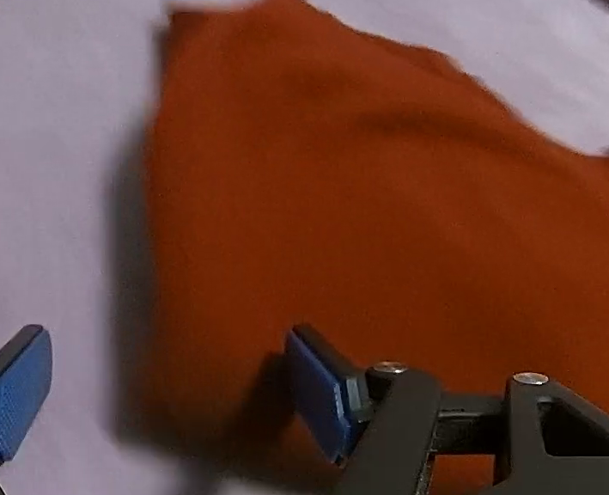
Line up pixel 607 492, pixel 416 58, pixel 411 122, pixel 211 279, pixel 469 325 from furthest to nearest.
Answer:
1. pixel 416 58
2. pixel 411 122
3. pixel 469 325
4. pixel 211 279
5. pixel 607 492

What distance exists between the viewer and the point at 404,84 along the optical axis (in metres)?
0.292

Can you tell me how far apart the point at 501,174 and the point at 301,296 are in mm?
147

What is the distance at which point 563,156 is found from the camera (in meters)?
0.340

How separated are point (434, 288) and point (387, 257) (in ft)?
0.063

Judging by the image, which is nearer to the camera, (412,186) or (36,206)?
(36,206)

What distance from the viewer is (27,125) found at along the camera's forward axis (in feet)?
0.674

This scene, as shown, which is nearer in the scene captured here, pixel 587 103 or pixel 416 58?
pixel 416 58

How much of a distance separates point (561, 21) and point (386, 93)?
16.70 inches

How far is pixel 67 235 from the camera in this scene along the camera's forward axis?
0.189 m

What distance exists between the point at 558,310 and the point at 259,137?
0.133 metres

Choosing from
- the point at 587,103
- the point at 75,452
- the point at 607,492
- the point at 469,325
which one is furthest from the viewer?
the point at 587,103

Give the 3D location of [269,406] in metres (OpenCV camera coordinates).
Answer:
(-0.008, 0.041, 0.161)

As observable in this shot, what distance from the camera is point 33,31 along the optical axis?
233 millimetres

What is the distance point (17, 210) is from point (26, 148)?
0.090 ft

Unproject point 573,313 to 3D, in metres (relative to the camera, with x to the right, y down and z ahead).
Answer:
(0.110, 0.028, 0.244)

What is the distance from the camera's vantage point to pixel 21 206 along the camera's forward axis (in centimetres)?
18.6

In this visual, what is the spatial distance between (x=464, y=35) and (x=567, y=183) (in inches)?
6.50

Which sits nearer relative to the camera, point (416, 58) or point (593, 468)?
point (593, 468)

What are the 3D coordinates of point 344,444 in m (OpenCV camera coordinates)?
(0.008, 0.034, 0.110)

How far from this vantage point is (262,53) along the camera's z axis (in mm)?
261

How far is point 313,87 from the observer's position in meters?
0.265

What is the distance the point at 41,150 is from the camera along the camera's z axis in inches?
7.96
